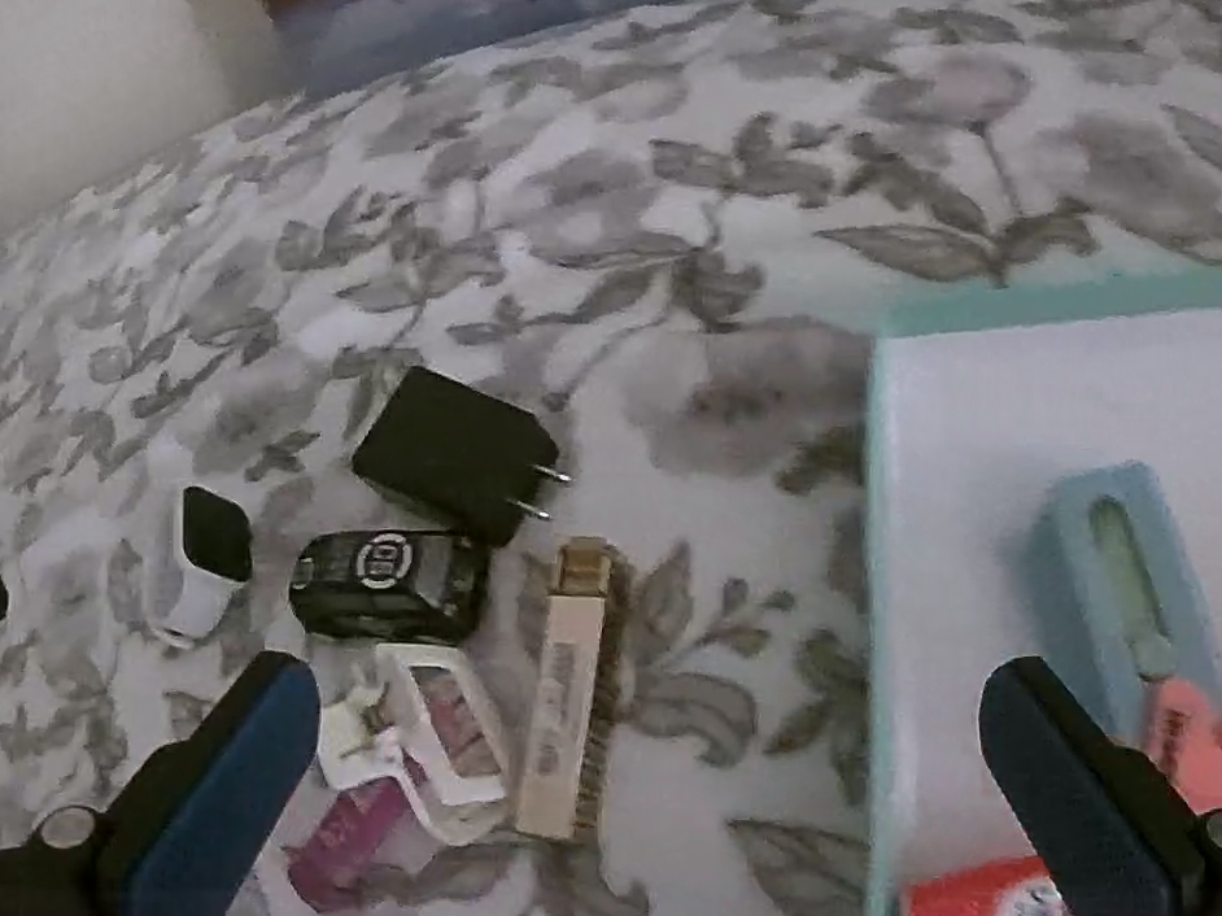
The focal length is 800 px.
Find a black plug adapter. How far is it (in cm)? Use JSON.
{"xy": [455, 467], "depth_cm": 22.9}
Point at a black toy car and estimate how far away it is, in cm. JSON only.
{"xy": [388, 579], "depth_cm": 21.4}
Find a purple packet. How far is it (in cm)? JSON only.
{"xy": [350, 840], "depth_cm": 18.7}
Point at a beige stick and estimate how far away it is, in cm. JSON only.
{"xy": [564, 684], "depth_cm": 19.1}
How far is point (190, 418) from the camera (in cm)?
31.4
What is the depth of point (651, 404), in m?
0.249
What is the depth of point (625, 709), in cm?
20.2
